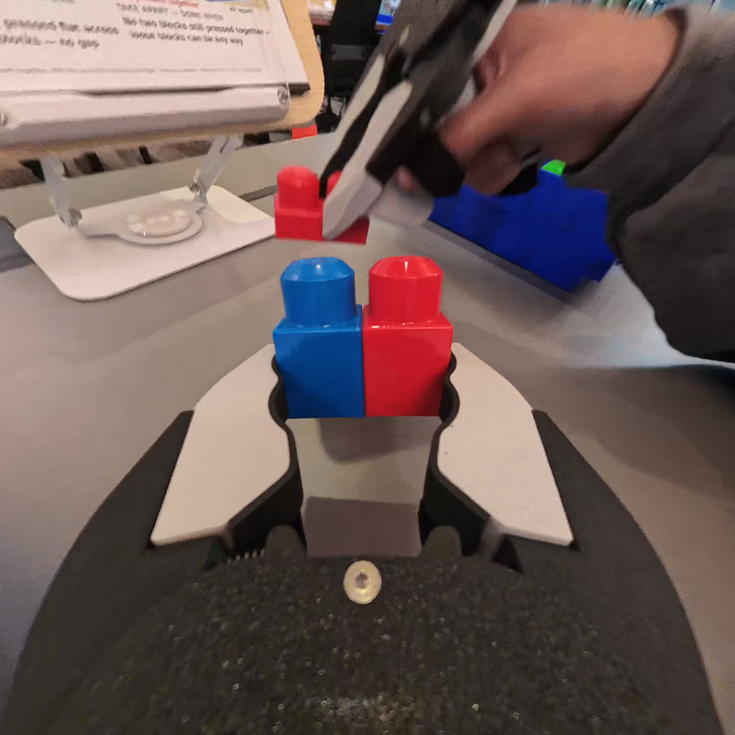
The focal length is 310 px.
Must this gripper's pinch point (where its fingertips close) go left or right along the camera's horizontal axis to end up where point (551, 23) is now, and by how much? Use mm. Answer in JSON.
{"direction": "right", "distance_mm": 90}

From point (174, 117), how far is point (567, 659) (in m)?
0.320

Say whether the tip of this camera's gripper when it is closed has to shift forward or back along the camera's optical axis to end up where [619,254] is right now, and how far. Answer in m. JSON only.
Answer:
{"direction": "forward", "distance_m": 0.082}

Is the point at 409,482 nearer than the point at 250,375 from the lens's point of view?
No

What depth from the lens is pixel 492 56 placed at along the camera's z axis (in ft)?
0.517

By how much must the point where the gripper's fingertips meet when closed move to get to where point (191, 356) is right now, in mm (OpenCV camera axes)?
(-137, 1, 99)

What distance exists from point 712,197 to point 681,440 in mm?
177

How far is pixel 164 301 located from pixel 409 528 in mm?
276

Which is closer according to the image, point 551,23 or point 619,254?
point 551,23

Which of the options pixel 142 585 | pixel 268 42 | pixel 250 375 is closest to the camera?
pixel 142 585

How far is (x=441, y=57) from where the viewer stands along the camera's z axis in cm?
13.2

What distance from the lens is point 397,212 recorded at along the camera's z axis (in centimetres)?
19.5

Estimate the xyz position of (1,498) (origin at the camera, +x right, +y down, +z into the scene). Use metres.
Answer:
(-0.198, 0.071, 0.167)

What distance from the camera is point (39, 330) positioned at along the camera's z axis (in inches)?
9.50

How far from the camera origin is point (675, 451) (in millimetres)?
234

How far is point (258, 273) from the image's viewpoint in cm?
32.0

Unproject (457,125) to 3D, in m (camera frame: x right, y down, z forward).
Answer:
(0.047, -0.127, 0.162)

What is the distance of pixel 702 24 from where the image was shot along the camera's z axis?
0.139m

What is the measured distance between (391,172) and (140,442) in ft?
0.722

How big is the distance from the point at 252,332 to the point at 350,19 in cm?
303.3

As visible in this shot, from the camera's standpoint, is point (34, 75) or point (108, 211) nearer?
point (34, 75)

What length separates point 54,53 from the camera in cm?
18.1

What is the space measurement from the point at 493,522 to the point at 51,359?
0.307 meters

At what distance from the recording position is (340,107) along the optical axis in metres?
3.203

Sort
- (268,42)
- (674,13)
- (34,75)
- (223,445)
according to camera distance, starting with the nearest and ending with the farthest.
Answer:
(223,445) → (674,13) → (34,75) → (268,42)

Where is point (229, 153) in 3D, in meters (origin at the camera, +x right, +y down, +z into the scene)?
(-0.141, -0.219, 0.315)

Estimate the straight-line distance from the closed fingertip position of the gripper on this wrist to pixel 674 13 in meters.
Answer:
0.218
